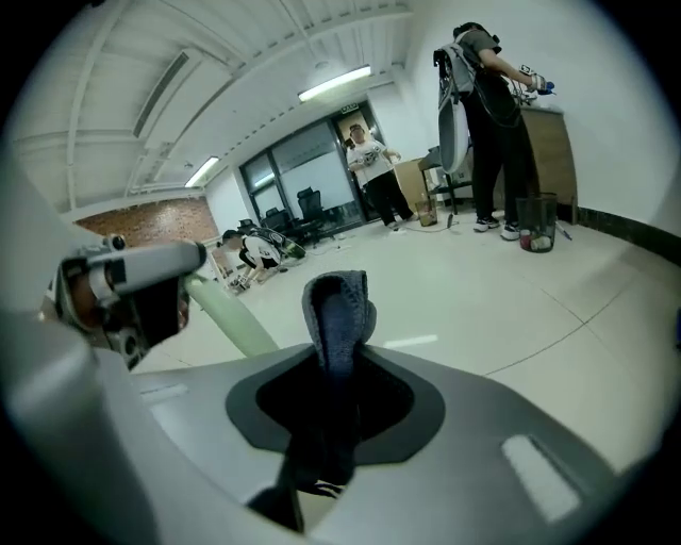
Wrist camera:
Could you figure out which of the surface at (301,271) and the surface at (248,226) is farther away?
The surface at (248,226).
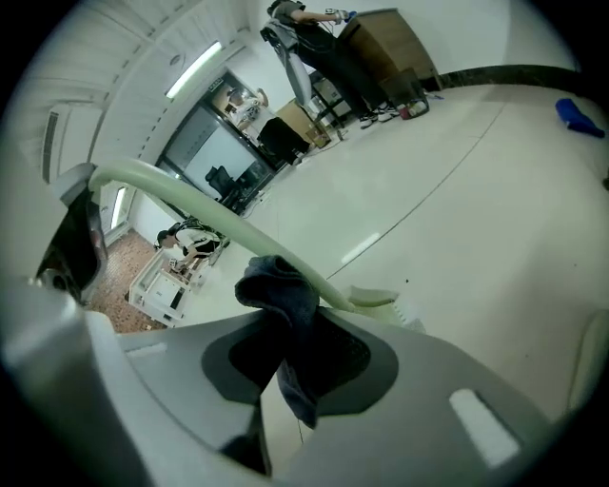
Could you figure out which of the surface at (305,184) and the surface at (293,178) is farther away?
The surface at (293,178).
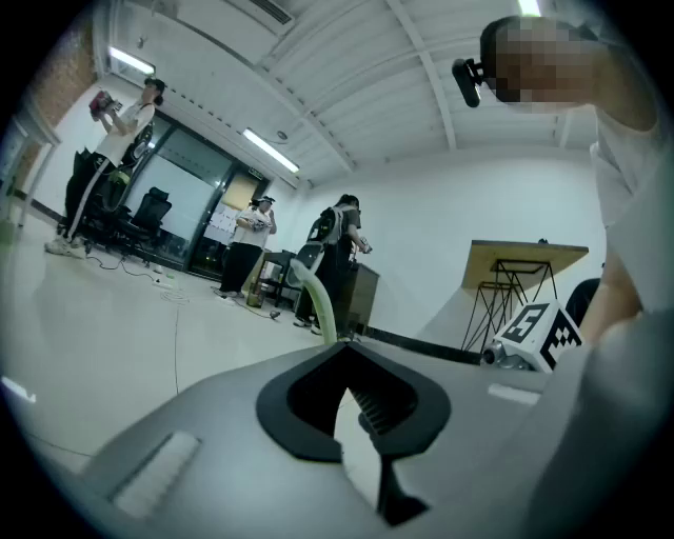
Could you figure out which of the surface at (453,287) and the surface at (216,213) is farther away?
The surface at (216,213).
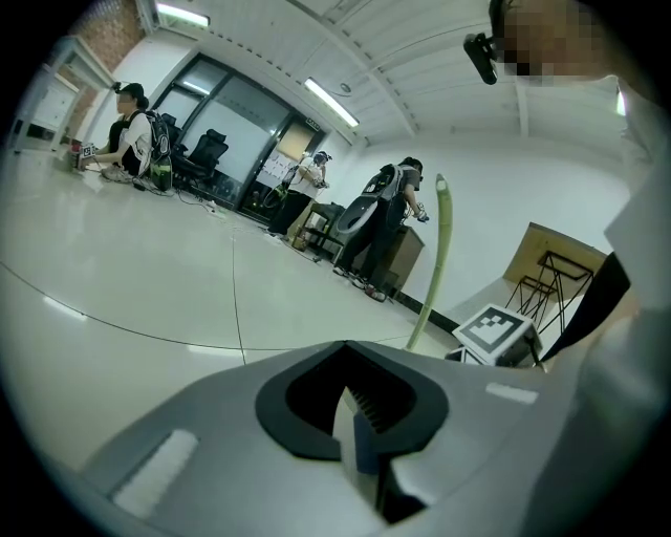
Could you figure out which of the surface at (257,325) and the surface at (425,136) is farther away?
The surface at (425,136).
